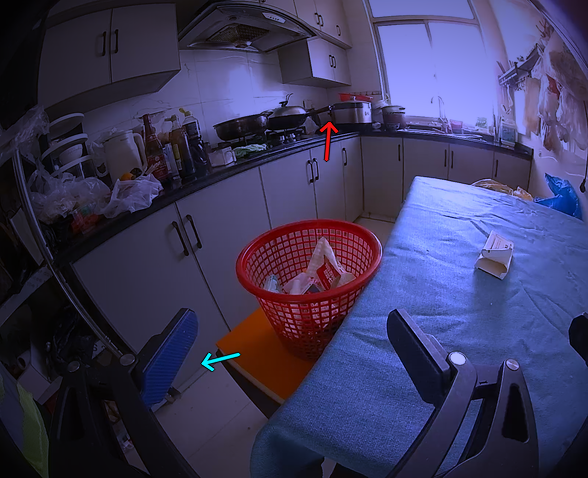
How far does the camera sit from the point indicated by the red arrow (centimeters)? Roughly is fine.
185

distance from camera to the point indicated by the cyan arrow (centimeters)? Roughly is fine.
86

